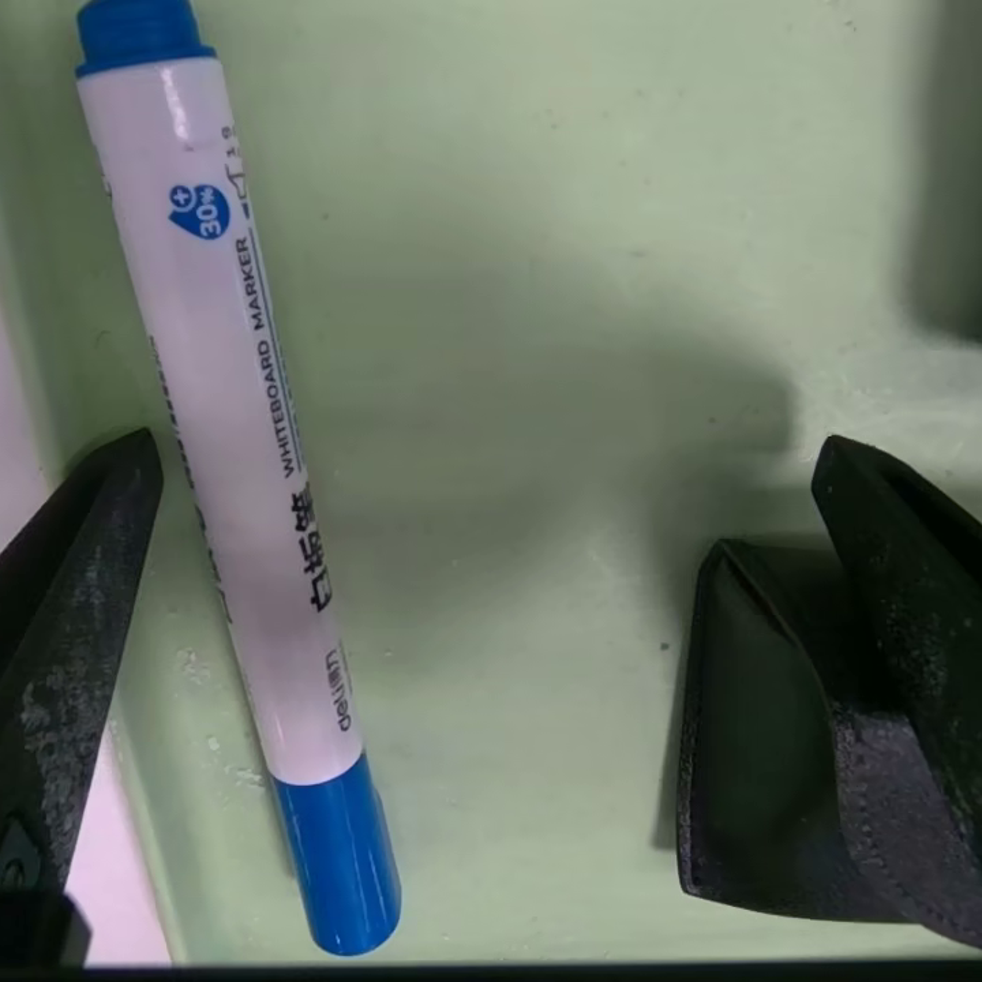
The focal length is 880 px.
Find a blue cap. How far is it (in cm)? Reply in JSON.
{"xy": [336, 823], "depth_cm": 14.1}
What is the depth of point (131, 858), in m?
0.163
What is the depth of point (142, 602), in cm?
13.9
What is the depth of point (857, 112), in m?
0.117
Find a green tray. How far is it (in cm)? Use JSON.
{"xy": [656, 222], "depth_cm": 12.1}
